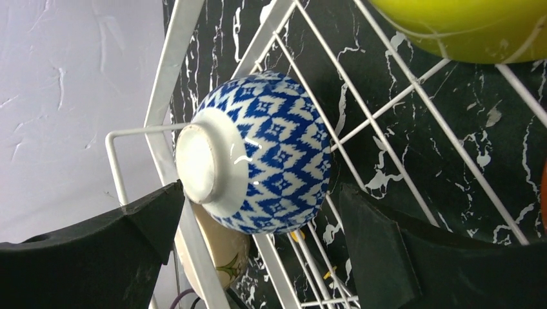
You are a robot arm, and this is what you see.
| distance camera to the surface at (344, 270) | 233 millimeters. |
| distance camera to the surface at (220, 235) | 296 millimeters. |
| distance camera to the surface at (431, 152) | 163 millimeters. |
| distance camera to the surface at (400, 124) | 174 millimeters. |
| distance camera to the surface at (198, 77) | 370 millimeters. |
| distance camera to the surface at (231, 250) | 301 millimeters. |
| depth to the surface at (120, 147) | 476 millimeters. |
